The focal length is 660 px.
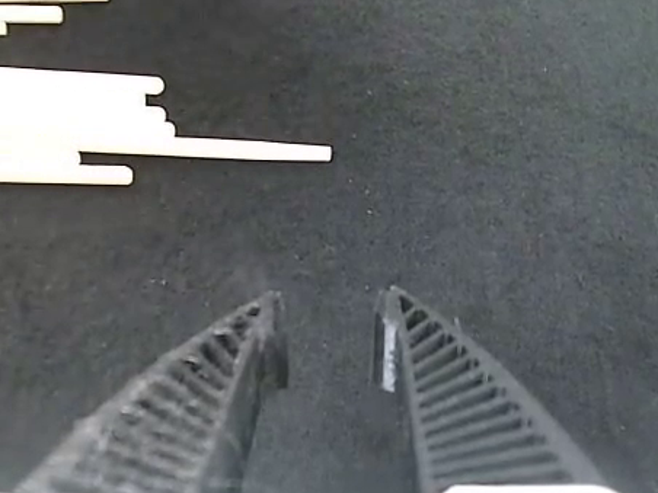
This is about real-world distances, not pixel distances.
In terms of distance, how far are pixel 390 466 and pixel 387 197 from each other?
0.255 ft

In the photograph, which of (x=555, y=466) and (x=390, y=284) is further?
(x=390, y=284)

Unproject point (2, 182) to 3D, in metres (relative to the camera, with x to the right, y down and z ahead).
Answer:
(-0.094, -0.019, 0.191)

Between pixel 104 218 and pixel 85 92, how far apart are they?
0.138ft

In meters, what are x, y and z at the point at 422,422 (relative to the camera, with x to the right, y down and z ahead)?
(0.013, 0.025, 0.097)

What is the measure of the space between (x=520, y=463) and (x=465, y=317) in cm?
10.9

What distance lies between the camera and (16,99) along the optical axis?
0.648 ft

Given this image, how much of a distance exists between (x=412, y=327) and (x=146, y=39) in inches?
5.55

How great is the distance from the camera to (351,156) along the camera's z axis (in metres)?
0.209

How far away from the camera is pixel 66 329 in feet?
0.593

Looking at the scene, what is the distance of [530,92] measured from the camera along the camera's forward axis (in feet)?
0.742

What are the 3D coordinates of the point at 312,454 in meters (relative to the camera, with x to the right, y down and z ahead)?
(-0.004, 0.055, 0.182)

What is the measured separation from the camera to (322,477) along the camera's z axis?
0.182 m

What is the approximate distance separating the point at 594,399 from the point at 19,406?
0.515 feet

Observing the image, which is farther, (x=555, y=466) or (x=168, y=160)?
(x=168, y=160)

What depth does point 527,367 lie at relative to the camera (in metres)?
0.195

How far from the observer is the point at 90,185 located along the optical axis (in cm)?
19.4

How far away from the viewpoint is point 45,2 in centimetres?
21.4

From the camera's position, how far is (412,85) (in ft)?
0.724
